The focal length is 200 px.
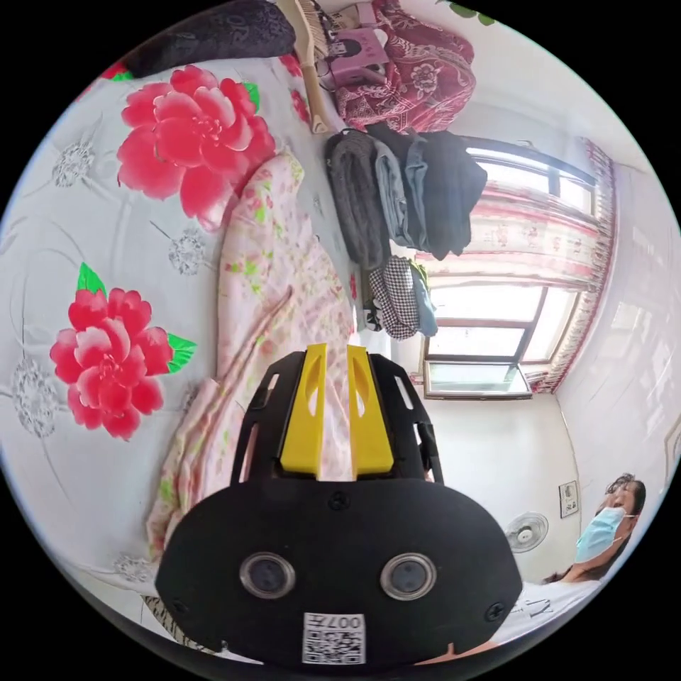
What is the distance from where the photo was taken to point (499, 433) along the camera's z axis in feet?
6.040

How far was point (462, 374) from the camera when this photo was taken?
2366 millimetres

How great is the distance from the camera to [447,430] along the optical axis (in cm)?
209.1

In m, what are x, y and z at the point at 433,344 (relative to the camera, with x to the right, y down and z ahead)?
(1.174, -0.040, 2.438)

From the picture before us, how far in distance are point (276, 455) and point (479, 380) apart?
2.882 m

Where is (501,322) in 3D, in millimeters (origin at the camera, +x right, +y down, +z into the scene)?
(1847, -289, 1873)

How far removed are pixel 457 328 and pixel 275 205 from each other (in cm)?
245.1

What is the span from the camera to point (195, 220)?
103 millimetres

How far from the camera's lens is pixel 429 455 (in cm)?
6.4

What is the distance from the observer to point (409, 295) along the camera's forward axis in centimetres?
60.9

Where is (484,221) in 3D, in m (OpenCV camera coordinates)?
(1.136, -1.001, 1.164)

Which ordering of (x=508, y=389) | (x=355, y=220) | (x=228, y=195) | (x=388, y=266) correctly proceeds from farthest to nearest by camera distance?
(x=508, y=389) → (x=388, y=266) → (x=355, y=220) → (x=228, y=195)

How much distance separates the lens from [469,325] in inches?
81.50

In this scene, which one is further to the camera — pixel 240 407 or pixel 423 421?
pixel 240 407

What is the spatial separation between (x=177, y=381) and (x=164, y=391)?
1.2cm

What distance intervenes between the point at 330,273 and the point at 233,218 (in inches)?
9.94

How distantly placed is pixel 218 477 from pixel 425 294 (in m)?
0.672

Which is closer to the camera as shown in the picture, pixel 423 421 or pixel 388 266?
pixel 423 421

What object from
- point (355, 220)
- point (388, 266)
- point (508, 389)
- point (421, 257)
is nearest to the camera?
point (355, 220)

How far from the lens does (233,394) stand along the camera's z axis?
146 mm

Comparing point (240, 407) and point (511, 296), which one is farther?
point (511, 296)

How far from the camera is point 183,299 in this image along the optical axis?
106mm

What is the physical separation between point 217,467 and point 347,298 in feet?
1.502
